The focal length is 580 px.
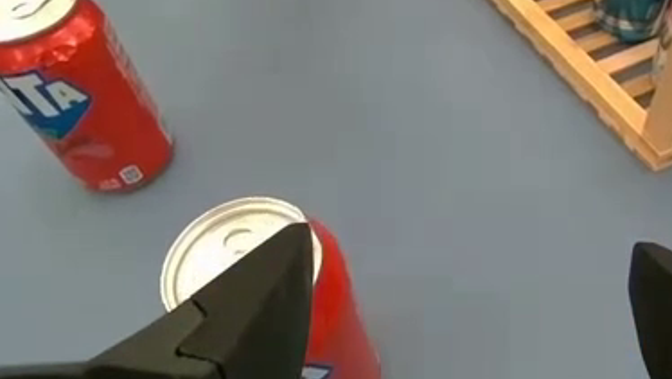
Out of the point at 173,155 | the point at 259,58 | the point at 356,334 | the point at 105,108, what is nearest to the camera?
the point at 356,334

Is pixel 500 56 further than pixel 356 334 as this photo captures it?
Yes

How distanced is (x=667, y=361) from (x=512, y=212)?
0.252 metres

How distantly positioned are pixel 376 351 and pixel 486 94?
0.195 metres

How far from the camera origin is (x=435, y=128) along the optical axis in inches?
15.22

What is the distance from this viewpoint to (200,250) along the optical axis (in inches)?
8.36

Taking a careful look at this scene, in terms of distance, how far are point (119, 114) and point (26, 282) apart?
0.111 metres

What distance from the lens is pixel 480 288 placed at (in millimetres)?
312

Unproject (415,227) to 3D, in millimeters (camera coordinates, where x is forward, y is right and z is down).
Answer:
(343, 48, 22)

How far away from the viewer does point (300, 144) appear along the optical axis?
0.397 m

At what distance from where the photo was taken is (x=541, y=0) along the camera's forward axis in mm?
444

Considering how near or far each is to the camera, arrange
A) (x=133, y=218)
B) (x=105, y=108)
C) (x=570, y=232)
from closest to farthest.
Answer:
1. (x=570, y=232)
2. (x=105, y=108)
3. (x=133, y=218)

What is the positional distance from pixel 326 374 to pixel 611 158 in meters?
0.234

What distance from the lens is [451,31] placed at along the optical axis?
1.456 feet

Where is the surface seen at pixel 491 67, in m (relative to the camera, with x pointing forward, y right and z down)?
(0.413, 0.113, -0.089)

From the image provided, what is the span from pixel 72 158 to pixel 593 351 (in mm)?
307

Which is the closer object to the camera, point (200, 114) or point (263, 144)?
point (263, 144)

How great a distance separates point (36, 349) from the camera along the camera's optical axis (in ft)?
1.112

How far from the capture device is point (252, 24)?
1.593 feet

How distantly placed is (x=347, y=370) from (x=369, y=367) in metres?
0.030

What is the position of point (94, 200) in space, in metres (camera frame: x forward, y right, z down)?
(0.397, -0.149, 0.006)

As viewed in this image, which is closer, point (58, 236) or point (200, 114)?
point (58, 236)

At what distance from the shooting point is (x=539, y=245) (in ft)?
1.051
